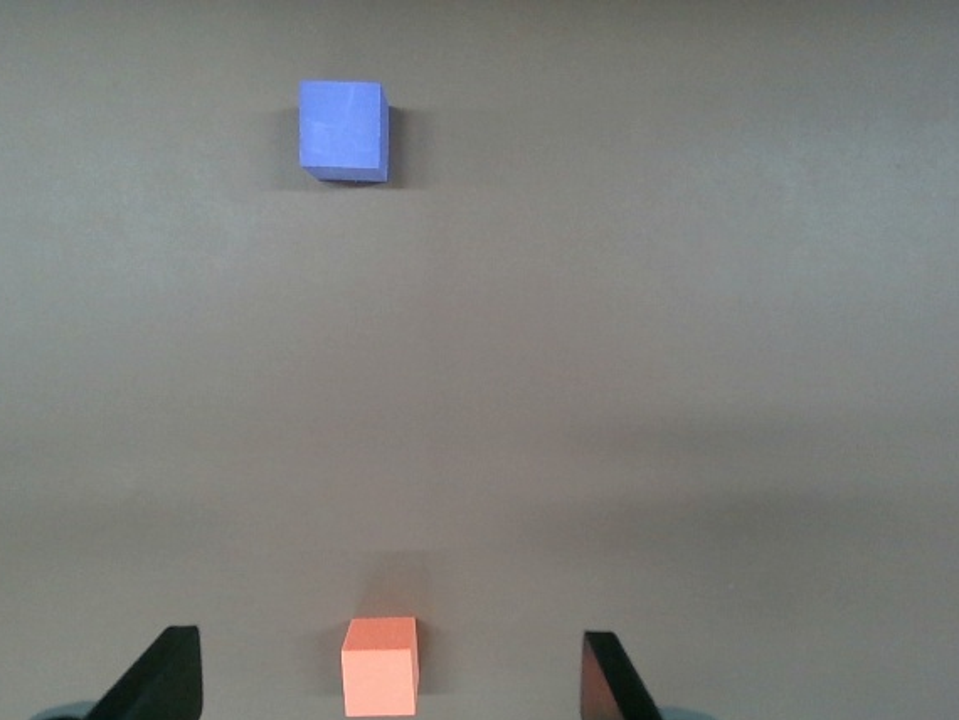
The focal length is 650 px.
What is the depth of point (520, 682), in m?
0.616
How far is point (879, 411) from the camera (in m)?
0.567
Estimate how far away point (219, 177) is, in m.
0.541
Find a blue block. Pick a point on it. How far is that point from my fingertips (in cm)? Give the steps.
Where the fingertips would meet: pixel (397, 643), depth ≈ 16.4 cm
Blue block: pixel (344, 113), depth ≈ 47.5 cm
Forward = object depth - fingertip depth = 47.5 - 16.4 = 31.1 cm
Right of the fingertips ≈ -6.0 cm
Down from the fingertips ≈ -27.4 cm
Total distance = √(forward² + right² + down²) = √(31.1² + (-6.0)² + (-27.4)²) = 41.9 cm
